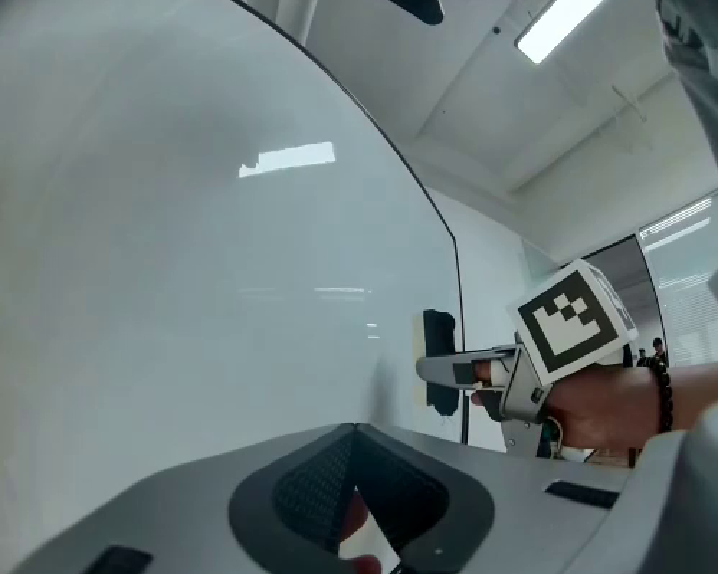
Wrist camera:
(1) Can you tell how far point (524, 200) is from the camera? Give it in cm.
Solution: It's 257.3 centimeters away.
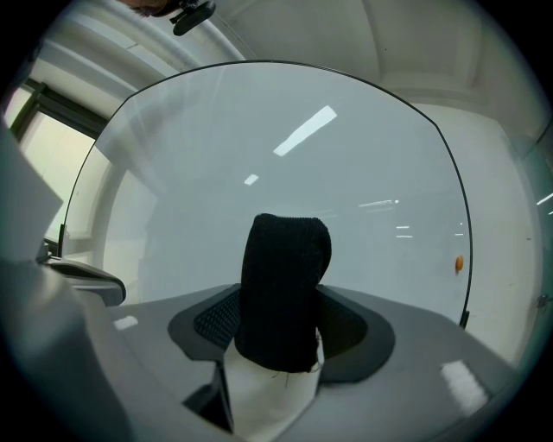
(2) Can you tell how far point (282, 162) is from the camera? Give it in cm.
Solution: It's 14.9 centimeters away.
